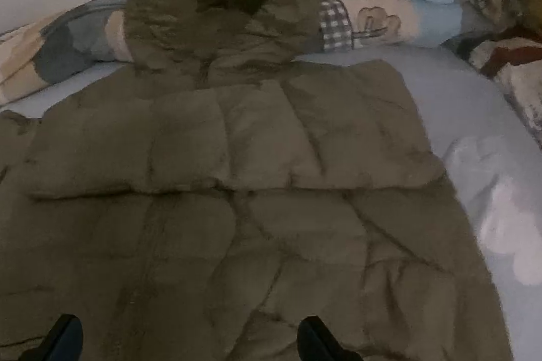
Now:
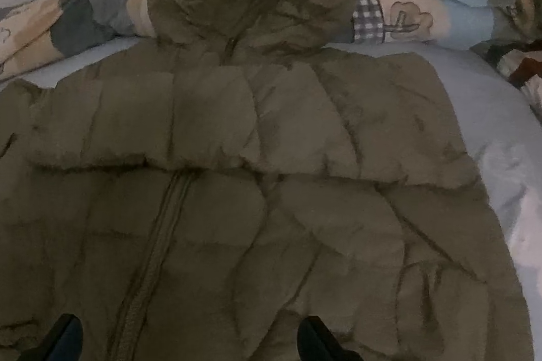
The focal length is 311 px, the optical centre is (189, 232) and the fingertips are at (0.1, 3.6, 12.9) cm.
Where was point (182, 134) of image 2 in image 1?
[161, 159]
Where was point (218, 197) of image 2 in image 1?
[194, 216]
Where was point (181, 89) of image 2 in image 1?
[158, 116]
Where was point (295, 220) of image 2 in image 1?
[264, 232]
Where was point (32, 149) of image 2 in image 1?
[25, 180]
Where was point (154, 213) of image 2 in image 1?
[139, 234]
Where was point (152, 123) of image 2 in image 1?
[133, 150]
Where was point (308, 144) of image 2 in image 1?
[275, 159]
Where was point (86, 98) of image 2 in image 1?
[71, 129]
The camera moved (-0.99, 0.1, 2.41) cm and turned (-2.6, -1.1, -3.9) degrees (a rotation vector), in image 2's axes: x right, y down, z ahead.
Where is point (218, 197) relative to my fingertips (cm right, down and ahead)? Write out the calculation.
In image 1: (194, 216)
Lens distortion: small
Without the rotation = (194, 216) rotated by (2.6, 1.1, 3.9) degrees = (202, 202)
Disparity in x = 202 − 218 = -16 px
Pixels from centre = 202 − 189 = 13 px
Depth = (focal length × move right − pixels from centre × move ahead) / disparity = (311 × (-0.99) − 13 × 2.41) / (-16) = (-307.89 − 31.33) / (-16) = -339.22 / (-16) = 21.2 cm
Right of the camera = (x − centre x) × depth / focal length = (218 − 189) × 21.2 / 311 = 2.0 cm
Down from the camera = (y − centre y) × depth / focal length = (197 − 232) × 21.2 / 311 = -2.4 cm
Offset = (right, down, depth) − fingertips = (2.0, -2.4, 21.2) − (0.1, 3.6, 12.9) = (1.9, -6.0, 8.3) cm
Between the fingers? no
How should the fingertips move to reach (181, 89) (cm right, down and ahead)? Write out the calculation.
In image 1: (158, 116)
Lens distortion: too large to triangulate
Depth ≈ 26.4 cm
Right of the camera ≈ -0.7 cm
Down from the camera ≈ -13.2 cm
Offset = (right, down, depth) − fingertips = (-0.7, -13.2, 26.4) − (0.1, 3.6, 12.9) = (-0.8, -16.8, 13.5) cm
Between the fingers? no
